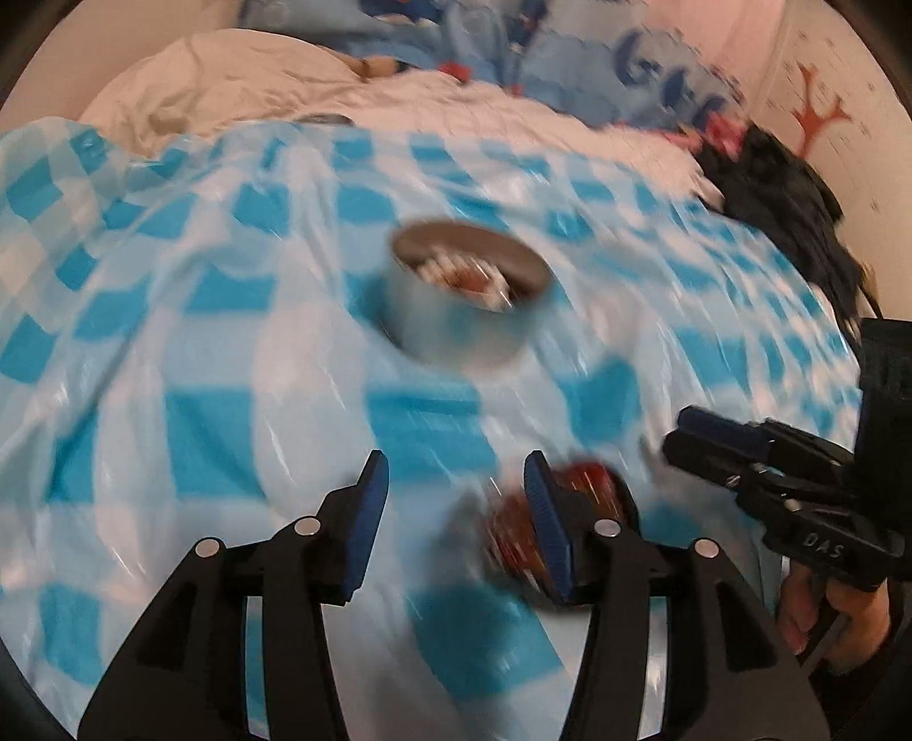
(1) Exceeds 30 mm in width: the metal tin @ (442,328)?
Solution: Yes.
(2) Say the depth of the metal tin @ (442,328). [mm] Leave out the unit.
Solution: 178
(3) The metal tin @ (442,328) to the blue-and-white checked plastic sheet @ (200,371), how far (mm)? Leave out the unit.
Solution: 124
